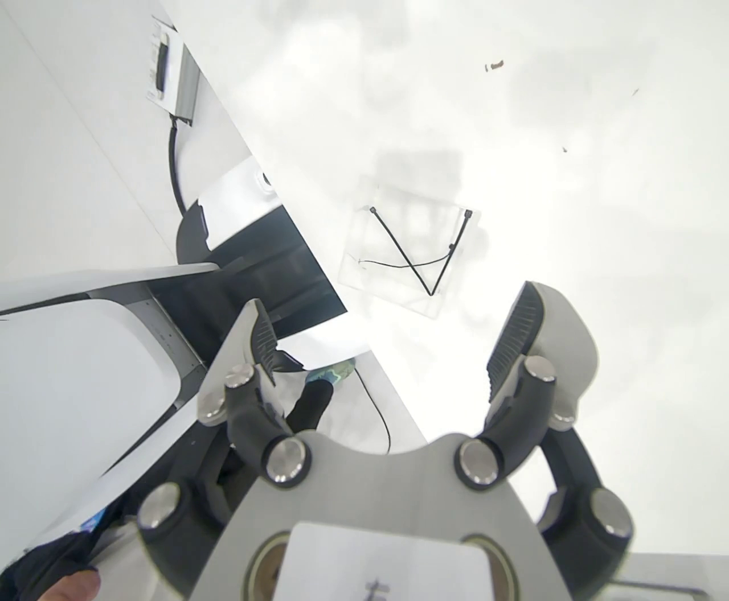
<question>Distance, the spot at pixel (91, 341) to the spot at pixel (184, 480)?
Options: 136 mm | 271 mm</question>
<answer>271 mm</answer>
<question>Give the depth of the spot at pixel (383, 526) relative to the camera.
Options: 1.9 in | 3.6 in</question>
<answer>1.9 in</answer>
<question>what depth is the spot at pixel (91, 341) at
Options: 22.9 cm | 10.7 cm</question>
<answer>22.9 cm</answer>
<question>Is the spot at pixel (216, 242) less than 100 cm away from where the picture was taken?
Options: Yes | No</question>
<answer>Yes</answer>
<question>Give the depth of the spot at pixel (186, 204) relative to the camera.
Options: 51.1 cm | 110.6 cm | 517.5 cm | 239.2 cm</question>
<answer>110.6 cm</answer>
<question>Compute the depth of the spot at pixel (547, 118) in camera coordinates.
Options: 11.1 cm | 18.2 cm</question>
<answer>18.2 cm</answer>
